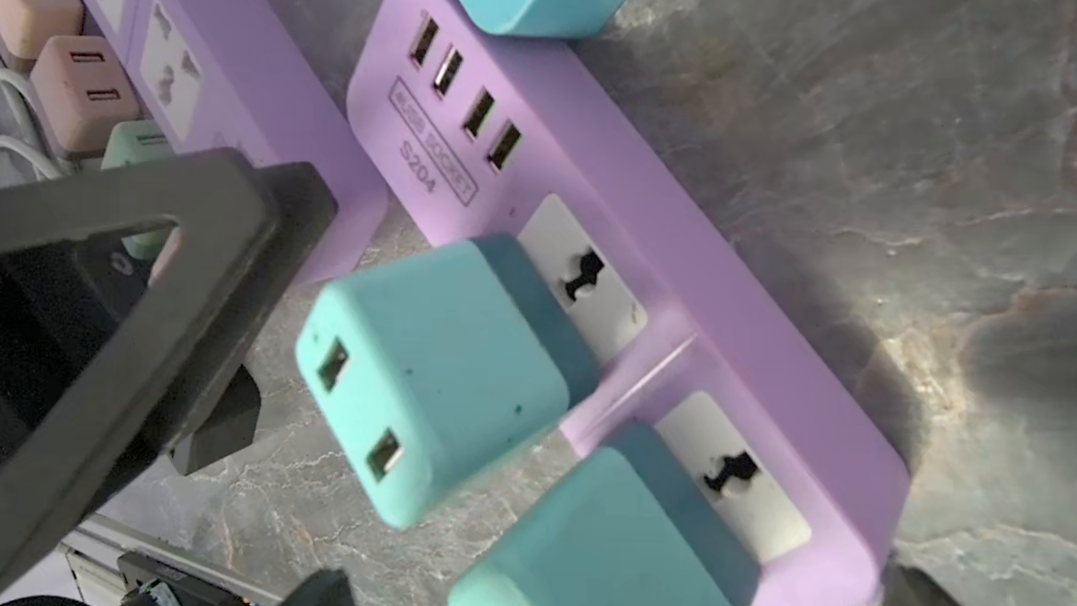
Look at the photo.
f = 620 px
If this photo were flipped left to right, would the teal USB plug at 443,357 appear to the right or left of the purple power strip at 223,77?
(1) right
(2) left
(2) left
Which direction, left or right, would the teal USB plug at 443,357 need to go to end up on the other side of the purple power strip at 223,77 as seen by the camera?
(1) left
(2) right
(1) left
Would a camera move just long enough to touch the purple power strip at 223,77 be too short to touch the teal USB plug at 443,357?
(1) no
(2) yes
(1) no
